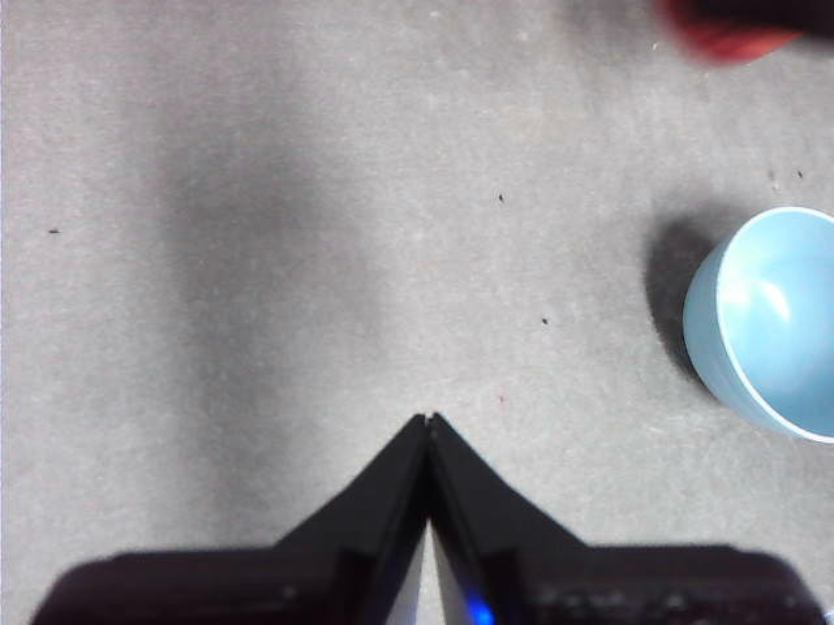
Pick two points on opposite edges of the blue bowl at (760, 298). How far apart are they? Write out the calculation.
Real size ≈ 10.7 cm
Opposite edges: (759, 215), (759, 422)
Apparent size = 422 − 215 = 207 px
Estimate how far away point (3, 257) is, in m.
0.26
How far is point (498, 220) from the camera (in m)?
0.32
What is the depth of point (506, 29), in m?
0.35
